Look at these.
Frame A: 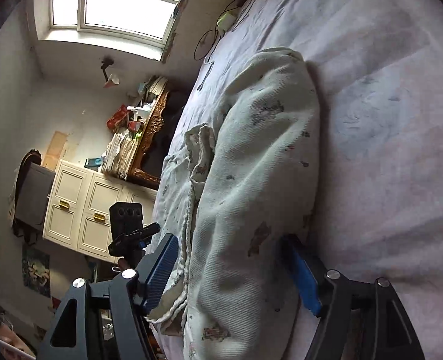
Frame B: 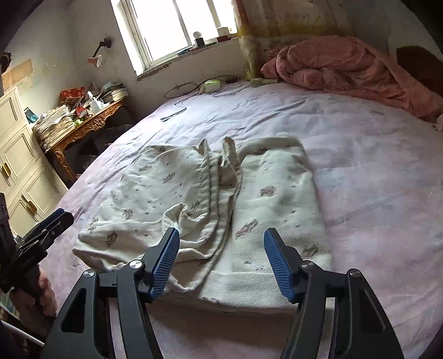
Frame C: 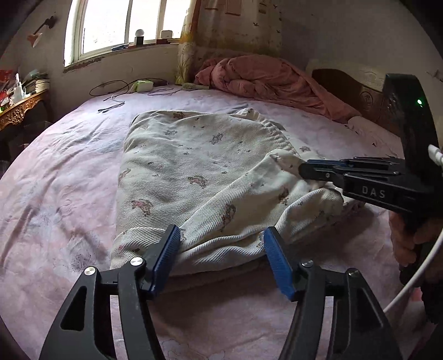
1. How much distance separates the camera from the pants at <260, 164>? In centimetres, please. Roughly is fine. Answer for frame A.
10 cm.
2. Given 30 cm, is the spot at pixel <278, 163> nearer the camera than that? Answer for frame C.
Yes.
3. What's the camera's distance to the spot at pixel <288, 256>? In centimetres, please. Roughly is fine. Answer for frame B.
8 cm.
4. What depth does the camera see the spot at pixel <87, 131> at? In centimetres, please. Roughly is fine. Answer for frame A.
149 cm.
